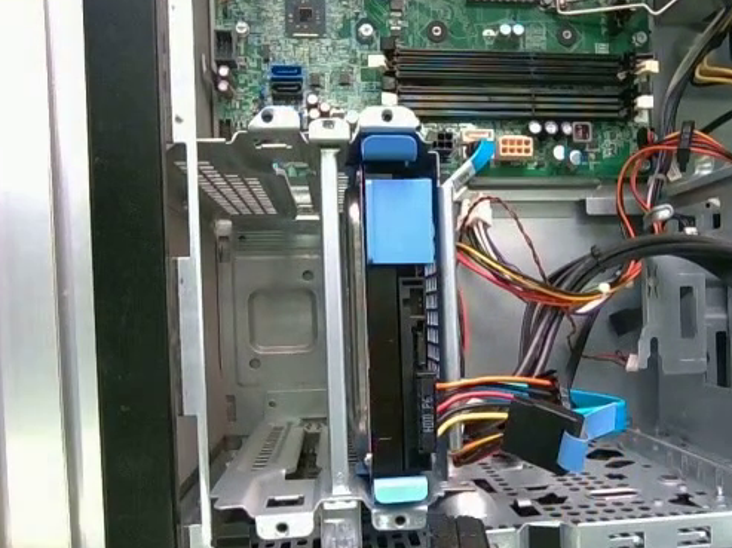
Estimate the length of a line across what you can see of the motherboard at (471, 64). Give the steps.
Physical span ≈ 22.9 cm
Endpoints: (216, 60), (636, 67)
Apparent span = √((636 - 216)² + (67 - 60)²) = 420 px
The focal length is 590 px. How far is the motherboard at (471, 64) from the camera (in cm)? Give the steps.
Depth = focal length × physical span / apparent span = 590 × 22.9 / 420 = 32.2 cm
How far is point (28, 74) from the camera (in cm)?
32.1
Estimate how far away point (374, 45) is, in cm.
32.4
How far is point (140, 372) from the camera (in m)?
0.159
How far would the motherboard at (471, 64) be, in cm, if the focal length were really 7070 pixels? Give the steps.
Depth = focal length × physical span / apparent span = 7070 × 22.9 / 420 = 385.5 cm
